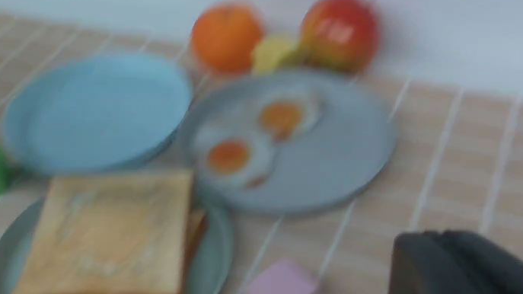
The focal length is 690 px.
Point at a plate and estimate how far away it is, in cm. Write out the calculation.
Position in the image: (93, 119)
Edges: (1, 128), (191, 100)
Size in the image = √((191 - 1)² + (128 - 100)²) = 192 px
Real size ≈ 18.7 cm
Distance = focal length · real size / size in the image = 690 · 18.7 / 192 = 67.2 cm
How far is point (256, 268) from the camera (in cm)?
51.5
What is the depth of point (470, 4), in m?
0.646
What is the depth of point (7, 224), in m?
0.590
